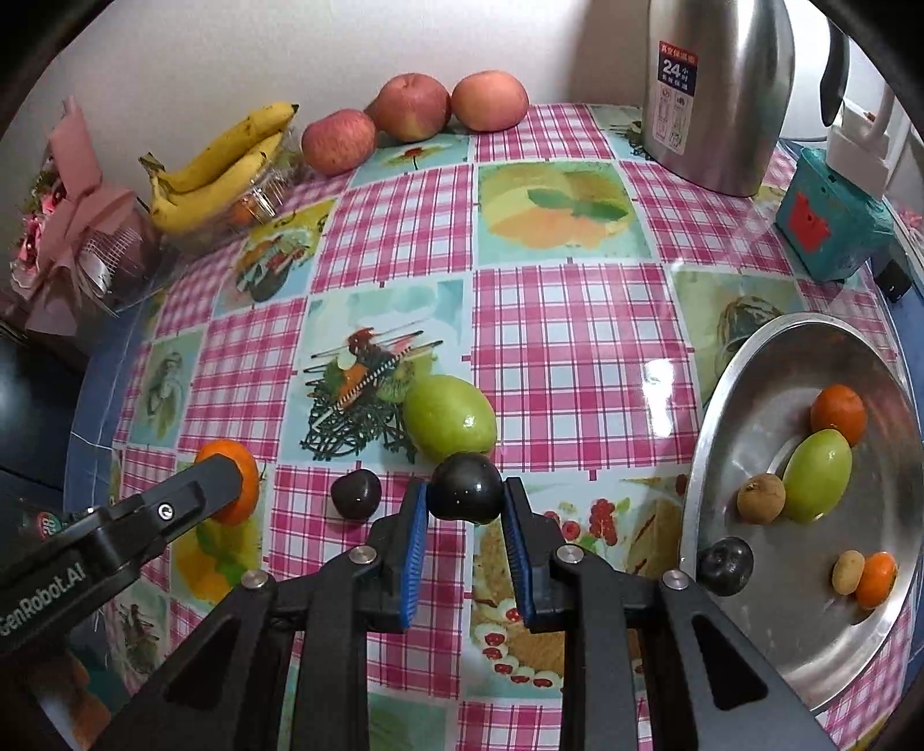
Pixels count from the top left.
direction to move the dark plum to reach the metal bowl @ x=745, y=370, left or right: right
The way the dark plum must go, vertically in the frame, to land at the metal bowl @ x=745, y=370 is up.
